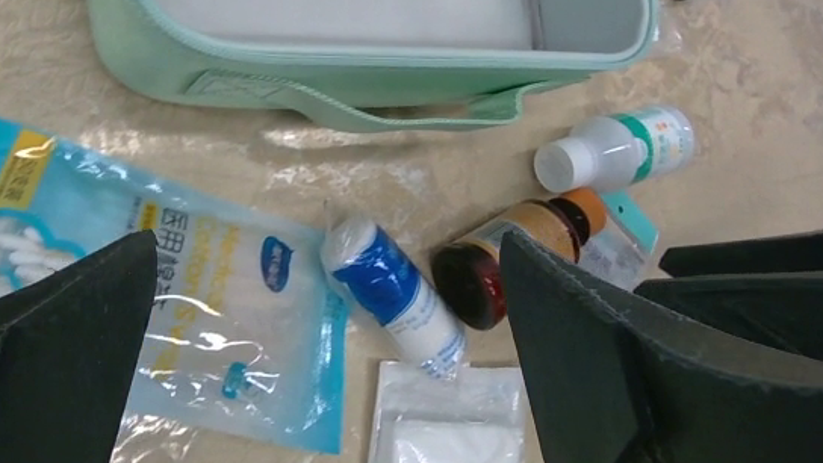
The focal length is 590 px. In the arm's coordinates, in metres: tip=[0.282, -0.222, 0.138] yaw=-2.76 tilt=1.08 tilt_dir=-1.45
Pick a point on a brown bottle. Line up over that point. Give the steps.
Brown bottle: at (465, 268)
Spot straight below the gripper: (220, 247)
Gap right in the picture: about 0.114 m
Gap up in the picture: about -0.009 m
Picture right, in the arm's axes = (cos(yaw), sin(yaw)) = (cos(-2.76), sin(-2.76)) = (-0.928, -0.372)
Picture up, in the arm's axes = (-sin(yaw), cos(yaw)) = (0.372, -0.928)
Move = gap right * picture right + gap up * picture up = 0.114 * (-0.928, -0.372) + (-0.009) * (0.372, -0.928) = (-0.109, -0.034) m
Target = tip + move = (0.282, -0.222) + (-0.109, -0.034) = (0.173, -0.256) m
Length of the move = sqrt((-0.109)^2 + (-0.034)^2) = 0.114 m
Already lined up (within 0.02 m)? 0.114 >= 0.02, so no
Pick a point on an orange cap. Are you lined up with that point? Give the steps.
Orange cap: at (586, 197)
Spot straight below the gripper: (220, 247)
Gap right in the picture: about 0.197 m
Gap up in the picture: about 0.029 m
Picture right, in the arm's axes = (cos(yaw), sin(yaw)) = (cos(-2.76), sin(-2.76)) = (-0.928, -0.372)
Picture up, in the arm's axes = (-sin(yaw), cos(yaw)) = (0.372, -0.928)
Move = gap right * picture right + gap up * picture up = 0.197 * (-0.928, -0.372) + 0.029 * (0.372, -0.928) = (-0.172, -0.100) m
Target = tip + move = (0.282, -0.222) + (-0.172, -0.100) = (0.110, -0.322) m
Length of the move = sqrt((-0.172)^2 + (-0.100)^2) = 0.199 m
Lined up (within 0.02 m)? 0.199 >= 0.02, so no
